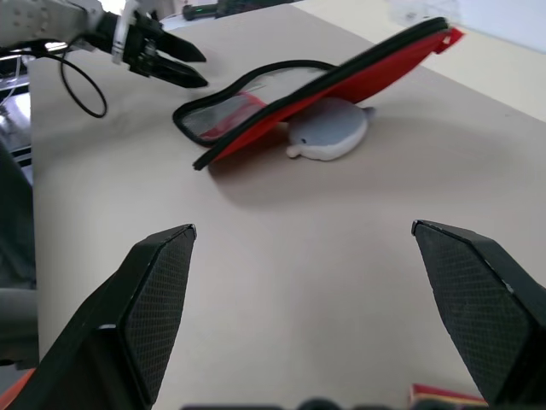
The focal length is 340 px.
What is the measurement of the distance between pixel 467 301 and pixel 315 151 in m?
0.290

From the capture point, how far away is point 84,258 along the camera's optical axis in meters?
0.301

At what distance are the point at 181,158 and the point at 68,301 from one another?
187mm

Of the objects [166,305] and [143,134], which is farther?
[143,134]

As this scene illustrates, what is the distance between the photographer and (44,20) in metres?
0.380

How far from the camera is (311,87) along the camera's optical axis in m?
0.290

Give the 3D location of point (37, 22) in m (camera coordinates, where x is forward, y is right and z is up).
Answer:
(0.376, -0.262, 0.208)

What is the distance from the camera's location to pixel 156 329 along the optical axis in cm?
7.1

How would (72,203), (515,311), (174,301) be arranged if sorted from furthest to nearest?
(72,203)
(174,301)
(515,311)

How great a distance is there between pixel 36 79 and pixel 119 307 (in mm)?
653

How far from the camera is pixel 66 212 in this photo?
342 mm

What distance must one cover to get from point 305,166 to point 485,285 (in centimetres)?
29.6

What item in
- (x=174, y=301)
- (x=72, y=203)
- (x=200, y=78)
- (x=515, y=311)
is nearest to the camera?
(x=515, y=311)

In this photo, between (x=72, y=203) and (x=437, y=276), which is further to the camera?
(x=72, y=203)

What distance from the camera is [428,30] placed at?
10.57 inches

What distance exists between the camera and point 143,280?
2.62 inches

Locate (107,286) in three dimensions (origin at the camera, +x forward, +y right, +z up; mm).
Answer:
(65, -32, -16)

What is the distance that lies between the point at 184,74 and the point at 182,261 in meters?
0.418

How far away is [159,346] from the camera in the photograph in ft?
0.235

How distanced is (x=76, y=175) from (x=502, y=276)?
0.414 meters

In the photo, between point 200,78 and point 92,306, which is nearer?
point 92,306

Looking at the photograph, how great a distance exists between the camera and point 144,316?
0.065 metres

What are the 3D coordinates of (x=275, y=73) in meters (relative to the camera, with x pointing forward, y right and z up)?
(0.525, 0.013, 0.206)
